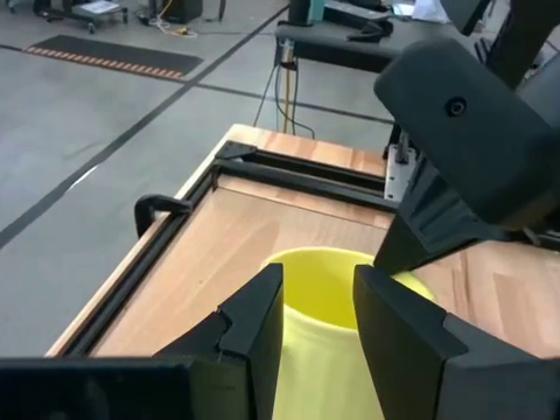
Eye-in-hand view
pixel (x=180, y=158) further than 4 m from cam No.
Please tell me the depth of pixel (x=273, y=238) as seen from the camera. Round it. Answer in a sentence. The distance between the lens and pixel (x=273, y=238) is 0.3 m.
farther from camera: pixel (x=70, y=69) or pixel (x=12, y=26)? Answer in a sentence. Between pixel (x=70, y=69) and pixel (x=12, y=26), the more distant from the lens is pixel (x=12, y=26).
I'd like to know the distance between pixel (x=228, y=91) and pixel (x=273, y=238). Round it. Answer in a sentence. Pixel (x=228, y=91) and pixel (x=273, y=238) sit about 2.7 m from each other.
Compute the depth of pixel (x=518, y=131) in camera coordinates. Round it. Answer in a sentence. Pixel (x=518, y=131) is at a depth of 0.1 m.
